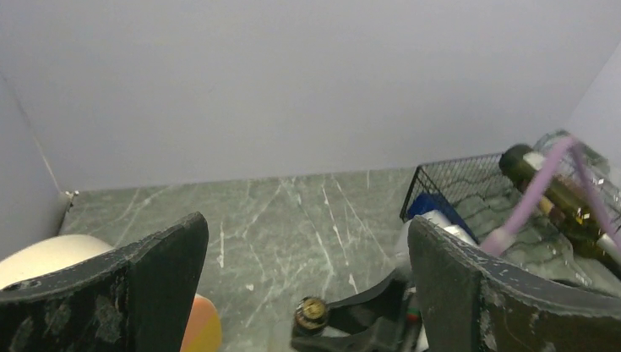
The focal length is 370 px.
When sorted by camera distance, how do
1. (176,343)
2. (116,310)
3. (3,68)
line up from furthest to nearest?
(3,68), (176,343), (116,310)

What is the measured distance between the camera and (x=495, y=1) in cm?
66.2

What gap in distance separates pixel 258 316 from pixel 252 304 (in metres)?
0.025

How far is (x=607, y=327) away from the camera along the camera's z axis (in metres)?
0.046

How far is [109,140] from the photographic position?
2.296 feet

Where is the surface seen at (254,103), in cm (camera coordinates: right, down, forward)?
(-10.7, -13.9, 70.7)

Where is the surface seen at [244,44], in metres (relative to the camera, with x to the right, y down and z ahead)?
(-0.113, -0.225, 0.629)

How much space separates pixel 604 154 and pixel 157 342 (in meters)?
1.037

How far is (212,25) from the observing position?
600 mm

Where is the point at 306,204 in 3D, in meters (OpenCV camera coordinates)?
(-0.008, 0.060, 0.779)

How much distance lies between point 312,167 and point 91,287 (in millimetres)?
772

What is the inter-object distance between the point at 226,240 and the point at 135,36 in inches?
14.93

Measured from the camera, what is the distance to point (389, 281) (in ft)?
0.892

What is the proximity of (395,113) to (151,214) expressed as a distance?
54.4 centimetres

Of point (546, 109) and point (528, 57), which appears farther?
point (546, 109)

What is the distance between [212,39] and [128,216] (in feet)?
1.228

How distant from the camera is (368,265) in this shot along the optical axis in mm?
677

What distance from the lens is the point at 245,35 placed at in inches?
24.41

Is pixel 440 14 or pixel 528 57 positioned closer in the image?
pixel 440 14

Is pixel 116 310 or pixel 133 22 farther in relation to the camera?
pixel 133 22

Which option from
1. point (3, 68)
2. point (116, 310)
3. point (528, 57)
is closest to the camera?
point (116, 310)

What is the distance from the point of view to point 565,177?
0.643m

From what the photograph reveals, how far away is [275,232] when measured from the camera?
0.717m
